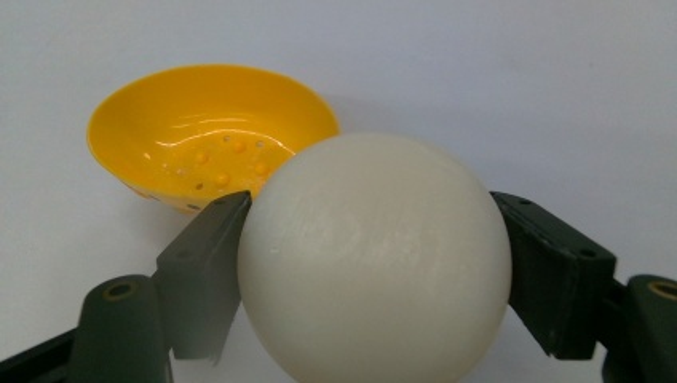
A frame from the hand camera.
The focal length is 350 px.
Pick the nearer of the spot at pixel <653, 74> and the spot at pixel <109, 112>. the spot at pixel <109, 112>
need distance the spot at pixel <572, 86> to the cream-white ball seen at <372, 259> roughly 21.2 cm
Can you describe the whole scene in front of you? Your two dark gripper fingers are on either side of a smooth, off-white ball. Behind it and to the left is an open, shallow yellow container with small holes and raised bumps on its inside. The surface beneath is plain and pale, with nothing else lying on it.
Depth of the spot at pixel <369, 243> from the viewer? roughly 7.2 cm
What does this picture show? A cream-white ball sits between the two dark fingers of your gripper, with a yellow bowl-like container behind it on a pale surface.
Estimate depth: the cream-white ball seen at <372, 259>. roughly 7.0 cm
